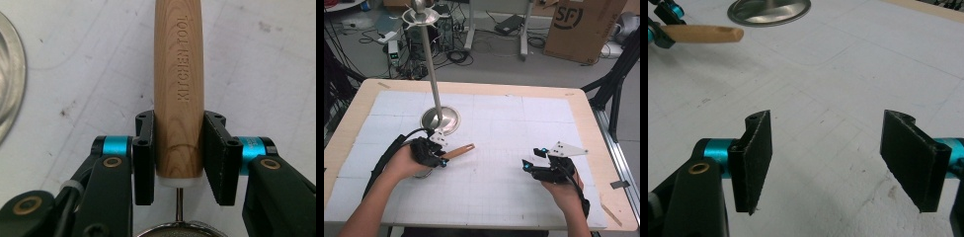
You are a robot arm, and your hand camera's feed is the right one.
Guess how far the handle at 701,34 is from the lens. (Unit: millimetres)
235mm
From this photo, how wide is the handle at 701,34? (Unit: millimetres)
19mm
